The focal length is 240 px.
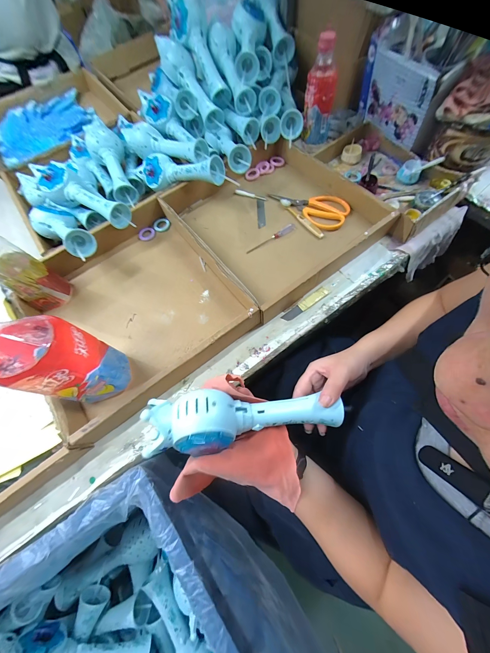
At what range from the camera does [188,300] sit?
1.558ft

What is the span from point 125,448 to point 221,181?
1.738ft

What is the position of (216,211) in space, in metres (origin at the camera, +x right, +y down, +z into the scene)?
(-0.067, -0.274, 0.583)

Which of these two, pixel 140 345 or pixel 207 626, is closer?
pixel 207 626

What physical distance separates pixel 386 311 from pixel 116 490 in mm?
936

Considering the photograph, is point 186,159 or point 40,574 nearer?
point 40,574

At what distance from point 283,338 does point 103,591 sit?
58.7 cm

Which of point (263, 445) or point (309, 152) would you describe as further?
point (309, 152)

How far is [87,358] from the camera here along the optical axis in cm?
31.7

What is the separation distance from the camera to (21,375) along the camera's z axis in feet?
0.886

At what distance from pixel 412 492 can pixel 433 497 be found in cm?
1.8

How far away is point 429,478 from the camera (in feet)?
0.650

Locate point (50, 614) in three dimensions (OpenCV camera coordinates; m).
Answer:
(-0.357, 0.535, 0.426)

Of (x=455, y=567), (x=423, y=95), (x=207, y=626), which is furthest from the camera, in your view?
(x=423, y=95)

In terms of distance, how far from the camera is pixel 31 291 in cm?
44.7

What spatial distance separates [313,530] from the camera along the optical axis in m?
0.273

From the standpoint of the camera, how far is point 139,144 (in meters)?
0.560

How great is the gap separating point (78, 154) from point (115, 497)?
748 millimetres

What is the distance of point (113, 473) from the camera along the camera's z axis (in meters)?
0.359

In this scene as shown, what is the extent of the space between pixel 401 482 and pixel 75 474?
45.1 centimetres

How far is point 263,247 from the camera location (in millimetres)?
510

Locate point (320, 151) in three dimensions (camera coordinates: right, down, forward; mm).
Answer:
(184, -417, 577)

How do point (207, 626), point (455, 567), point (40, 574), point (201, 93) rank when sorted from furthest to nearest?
1. point (201, 93)
2. point (40, 574)
3. point (207, 626)
4. point (455, 567)
